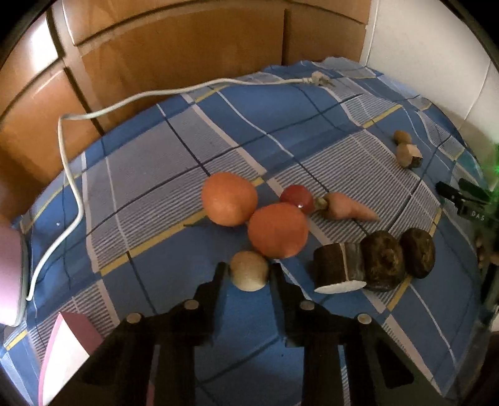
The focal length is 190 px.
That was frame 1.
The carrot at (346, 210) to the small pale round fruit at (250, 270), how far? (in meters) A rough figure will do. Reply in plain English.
Around 0.09 m, point to point.
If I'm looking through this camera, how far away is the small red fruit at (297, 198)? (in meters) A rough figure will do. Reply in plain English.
That's 0.14 m.
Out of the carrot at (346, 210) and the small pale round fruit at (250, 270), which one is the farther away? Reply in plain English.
I'd go with the carrot.
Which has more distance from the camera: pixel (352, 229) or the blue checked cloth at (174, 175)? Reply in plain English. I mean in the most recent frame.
The blue checked cloth at (174, 175) is further away.
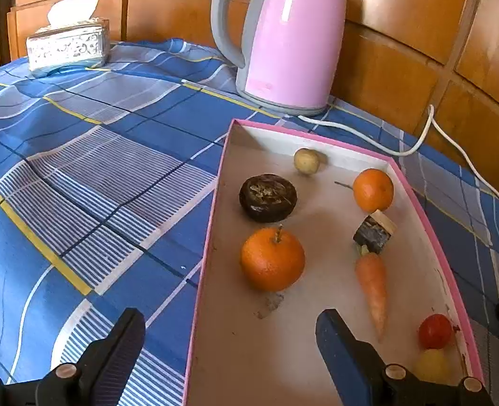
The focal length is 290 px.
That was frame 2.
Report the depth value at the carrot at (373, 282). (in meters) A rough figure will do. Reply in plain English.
Roughly 0.18 m from the viewpoint.
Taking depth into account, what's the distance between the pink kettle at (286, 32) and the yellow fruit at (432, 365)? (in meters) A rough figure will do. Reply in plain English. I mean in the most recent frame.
My estimate is 0.38 m.
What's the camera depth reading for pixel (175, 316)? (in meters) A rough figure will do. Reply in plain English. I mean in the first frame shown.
0.07 m or so.
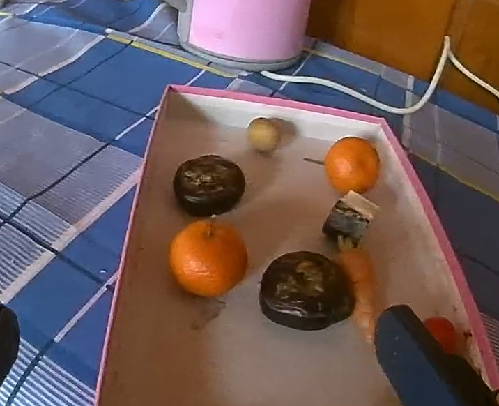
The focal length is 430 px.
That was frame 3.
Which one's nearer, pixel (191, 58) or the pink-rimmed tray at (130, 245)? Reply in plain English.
Pretty sure it's the pink-rimmed tray at (130, 245).
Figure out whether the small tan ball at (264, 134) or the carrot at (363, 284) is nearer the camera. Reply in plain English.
The carrot.
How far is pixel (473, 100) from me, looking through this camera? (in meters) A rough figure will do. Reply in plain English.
Depth: 0.53 m.
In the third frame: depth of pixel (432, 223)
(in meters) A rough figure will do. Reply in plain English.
Close to 0.27 m.
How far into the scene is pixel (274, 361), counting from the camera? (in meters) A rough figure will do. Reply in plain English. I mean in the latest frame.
Estimated at 0.20 m.
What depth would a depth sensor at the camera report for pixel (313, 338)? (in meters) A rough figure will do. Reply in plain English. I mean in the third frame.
It's 0.22 m away.
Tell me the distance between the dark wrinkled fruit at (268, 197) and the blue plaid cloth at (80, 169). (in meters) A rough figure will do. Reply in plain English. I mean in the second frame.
Estimated: 0.18 m.
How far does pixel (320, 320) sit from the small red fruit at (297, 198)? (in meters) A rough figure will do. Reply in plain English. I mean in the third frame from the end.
Roughly 0.09 m in a straight line.
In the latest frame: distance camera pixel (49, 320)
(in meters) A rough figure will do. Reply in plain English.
0.19 m, roughly.
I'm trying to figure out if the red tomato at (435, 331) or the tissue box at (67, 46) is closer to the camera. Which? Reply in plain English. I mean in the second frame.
That's the red tomato.
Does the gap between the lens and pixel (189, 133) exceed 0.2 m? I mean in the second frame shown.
Yes.
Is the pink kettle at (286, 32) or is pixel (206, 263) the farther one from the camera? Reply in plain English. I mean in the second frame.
That's the pink kettle at (286, 32).
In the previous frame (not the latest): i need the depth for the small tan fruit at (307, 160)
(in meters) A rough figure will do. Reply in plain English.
I'd say 0.28 m.
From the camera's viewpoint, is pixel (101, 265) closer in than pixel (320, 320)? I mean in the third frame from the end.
No.
